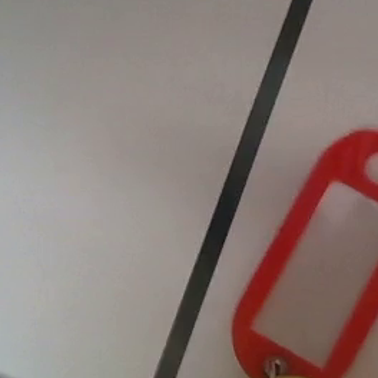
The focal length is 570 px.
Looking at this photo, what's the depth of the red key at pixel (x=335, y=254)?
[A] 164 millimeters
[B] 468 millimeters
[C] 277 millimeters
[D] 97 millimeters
D
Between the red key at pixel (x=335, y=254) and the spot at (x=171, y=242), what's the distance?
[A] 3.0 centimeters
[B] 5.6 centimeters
A
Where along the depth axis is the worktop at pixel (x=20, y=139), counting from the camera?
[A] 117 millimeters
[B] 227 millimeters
A
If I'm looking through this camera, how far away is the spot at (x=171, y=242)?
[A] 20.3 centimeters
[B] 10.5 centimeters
B
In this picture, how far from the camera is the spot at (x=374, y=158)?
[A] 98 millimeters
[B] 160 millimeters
A
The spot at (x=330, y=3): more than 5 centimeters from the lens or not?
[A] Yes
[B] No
A
